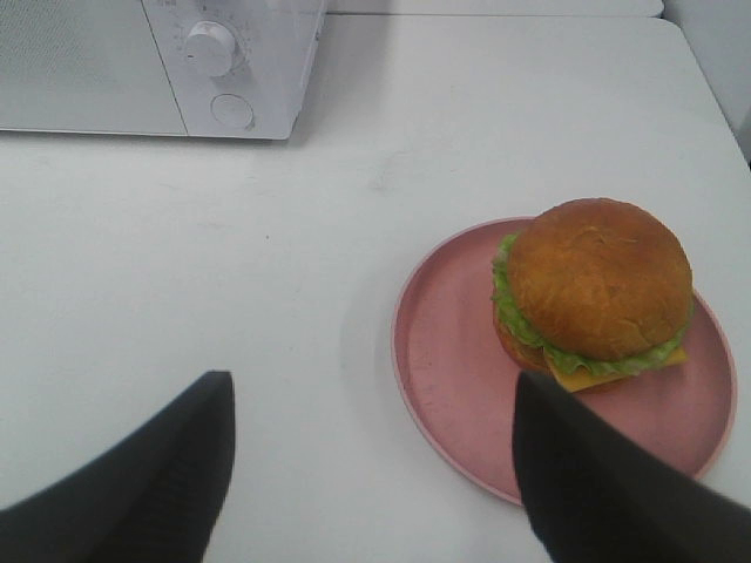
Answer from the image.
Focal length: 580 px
Input: From the viewpoint of someone looking back toward the camera, is the burger left of the round white button at (230, 110)?
Output: yes
Input: Which direction, left or right, must x grow across the image so that the burger gets a smaller x than the round white button at (230, 110)?
Output: left
Input: With a close-up lens at one fixed working distance, which of the burger or the round white button at (230, 110) would take more scanning to image completely?
Output: the burger
Input: If a label said the round white button at (230, 110) is shorter than the burger, would the label be inaccurate?
Output: no
Input: If the image is read out row by row starting from the top, is the round white button at (230, 110) reached after the burger?
Output: no
Input: If the two vertical halves of the frame changed places, would the part of the microwave at (134, 67) be found to the left of the centre line?
Output: no
